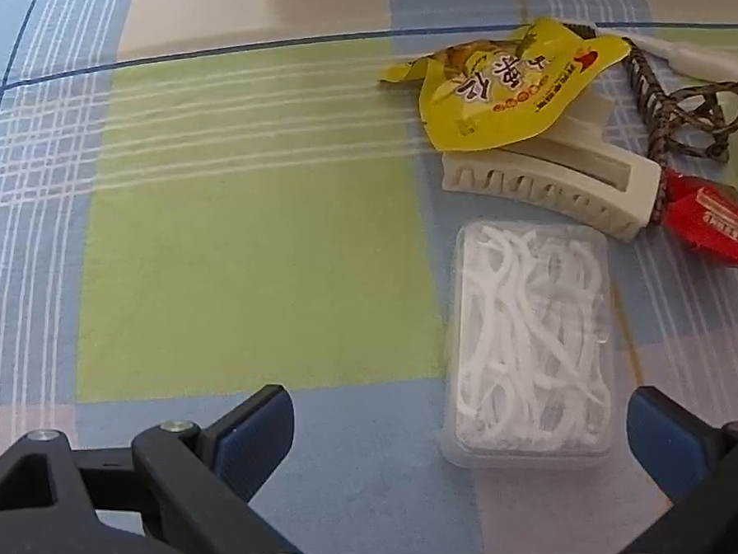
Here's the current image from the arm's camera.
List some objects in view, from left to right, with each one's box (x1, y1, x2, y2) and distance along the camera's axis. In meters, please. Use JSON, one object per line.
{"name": "yellow snack packet", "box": [383, 17, 629, 152], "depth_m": 0.237}
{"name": "translucent plastic container", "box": [441, 221, 614, 468], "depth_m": 0.197}

